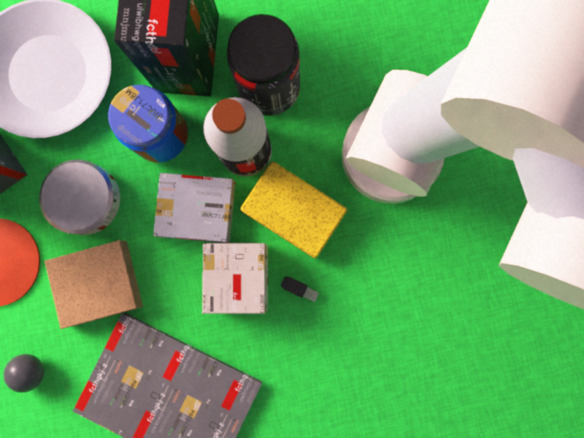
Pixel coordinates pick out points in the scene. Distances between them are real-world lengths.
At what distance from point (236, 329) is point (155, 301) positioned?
100 millimetres

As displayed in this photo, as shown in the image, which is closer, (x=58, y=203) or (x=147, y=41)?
(x=147, y=41)

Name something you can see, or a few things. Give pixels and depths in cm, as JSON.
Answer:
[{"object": "book", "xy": [163, 387], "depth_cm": 70.1}, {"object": "ball", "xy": [23, 373], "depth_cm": 67.8}]

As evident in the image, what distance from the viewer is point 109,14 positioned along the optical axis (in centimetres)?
75.2

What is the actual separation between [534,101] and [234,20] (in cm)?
51.5

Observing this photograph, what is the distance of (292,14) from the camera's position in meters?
0.75

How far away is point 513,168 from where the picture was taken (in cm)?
72.7

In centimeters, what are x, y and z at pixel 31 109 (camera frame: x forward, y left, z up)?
(73.9, 31.1, 13.1)

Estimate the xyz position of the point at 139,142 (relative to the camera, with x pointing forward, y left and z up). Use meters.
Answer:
(0.640, 0.158, 0.079)

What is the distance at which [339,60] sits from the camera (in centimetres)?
74.2

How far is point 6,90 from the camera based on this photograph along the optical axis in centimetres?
74.0

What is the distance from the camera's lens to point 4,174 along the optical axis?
696 millimetres

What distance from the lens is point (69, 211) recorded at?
0.70 meters

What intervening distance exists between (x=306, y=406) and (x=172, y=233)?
0.821 ft

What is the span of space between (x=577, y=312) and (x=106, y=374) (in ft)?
1.79

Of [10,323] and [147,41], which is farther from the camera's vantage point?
[10,323]

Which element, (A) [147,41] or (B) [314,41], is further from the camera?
(B) [314,41]

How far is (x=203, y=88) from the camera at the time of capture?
0.71 meters
